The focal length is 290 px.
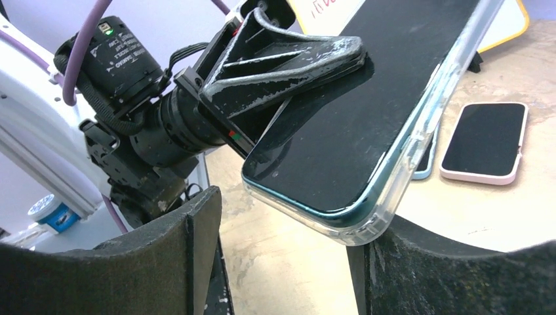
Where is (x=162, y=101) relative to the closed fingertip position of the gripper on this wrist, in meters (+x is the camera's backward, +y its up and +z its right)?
(-0.072, 0.063, -0.093)

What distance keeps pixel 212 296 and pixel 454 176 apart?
1.076 ft

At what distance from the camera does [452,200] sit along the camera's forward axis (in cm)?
32.3

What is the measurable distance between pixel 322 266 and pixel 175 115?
231mm

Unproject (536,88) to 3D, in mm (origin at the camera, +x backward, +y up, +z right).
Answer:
(-400, 104, 359)

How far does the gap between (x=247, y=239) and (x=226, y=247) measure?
3.4cm

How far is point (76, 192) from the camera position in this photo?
0.626 metres

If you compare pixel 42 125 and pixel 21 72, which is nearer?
pixel 21 72

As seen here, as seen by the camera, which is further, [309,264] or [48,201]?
[48,201]

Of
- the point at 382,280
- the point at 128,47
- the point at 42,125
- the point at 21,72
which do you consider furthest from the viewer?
the point at 42,125

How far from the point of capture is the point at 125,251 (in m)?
0.065

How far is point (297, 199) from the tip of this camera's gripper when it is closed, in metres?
0.053

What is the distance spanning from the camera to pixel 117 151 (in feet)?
0.812

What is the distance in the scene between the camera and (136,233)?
8.6 cm

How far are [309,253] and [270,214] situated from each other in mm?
101

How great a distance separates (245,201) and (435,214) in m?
0.281

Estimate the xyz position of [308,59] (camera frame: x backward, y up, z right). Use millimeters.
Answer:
(-138, 50, 12)

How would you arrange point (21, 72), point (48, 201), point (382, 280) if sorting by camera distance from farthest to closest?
point (48, 201)
point (21, 72)
point (382, 280)

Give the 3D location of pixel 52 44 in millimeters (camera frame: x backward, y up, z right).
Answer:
(-514, 215, -422)

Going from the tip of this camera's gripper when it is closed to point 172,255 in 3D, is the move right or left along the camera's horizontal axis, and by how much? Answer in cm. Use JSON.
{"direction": "left", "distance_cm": 3.1}

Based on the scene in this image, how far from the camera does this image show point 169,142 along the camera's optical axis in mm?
225

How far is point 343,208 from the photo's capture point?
0.083 m

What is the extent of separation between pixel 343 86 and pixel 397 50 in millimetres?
25

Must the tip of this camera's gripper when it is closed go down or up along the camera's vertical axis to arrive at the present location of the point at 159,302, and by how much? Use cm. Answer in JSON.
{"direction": "down", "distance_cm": 2.2}

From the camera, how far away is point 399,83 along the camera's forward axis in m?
0.102

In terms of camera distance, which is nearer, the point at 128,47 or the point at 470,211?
the point at 128,47

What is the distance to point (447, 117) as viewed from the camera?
1.407 feet
